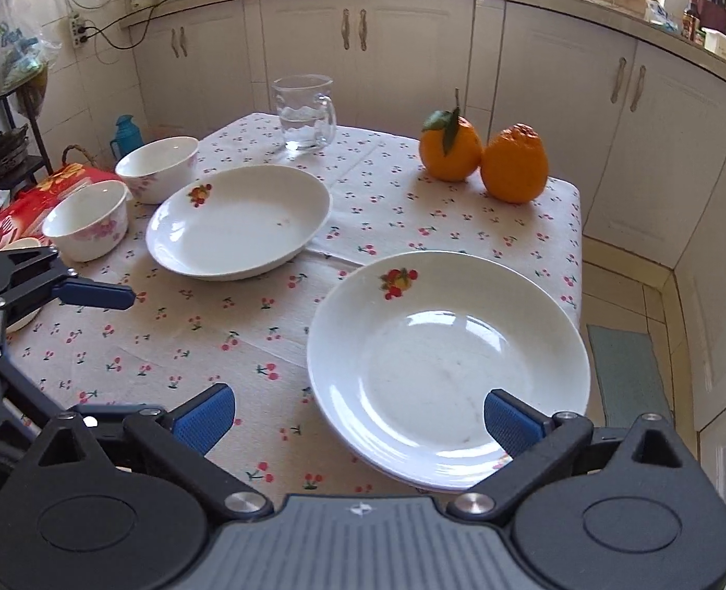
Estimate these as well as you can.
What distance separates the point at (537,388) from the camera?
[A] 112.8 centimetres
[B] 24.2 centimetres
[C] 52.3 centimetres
B

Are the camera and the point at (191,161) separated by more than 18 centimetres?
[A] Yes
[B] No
A

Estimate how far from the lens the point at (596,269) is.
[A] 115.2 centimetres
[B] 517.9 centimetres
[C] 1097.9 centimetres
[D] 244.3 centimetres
A

